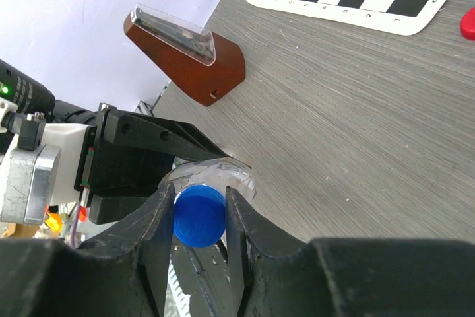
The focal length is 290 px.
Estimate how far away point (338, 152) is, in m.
0.333
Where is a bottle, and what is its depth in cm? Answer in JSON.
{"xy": [200, 226], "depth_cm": 14.5}
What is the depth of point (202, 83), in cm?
49.3
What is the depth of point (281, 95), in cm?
42.2
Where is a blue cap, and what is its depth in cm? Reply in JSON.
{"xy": [200, 205], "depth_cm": 14.4}
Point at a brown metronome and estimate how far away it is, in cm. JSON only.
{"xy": [200, 59], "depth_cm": 45.7}
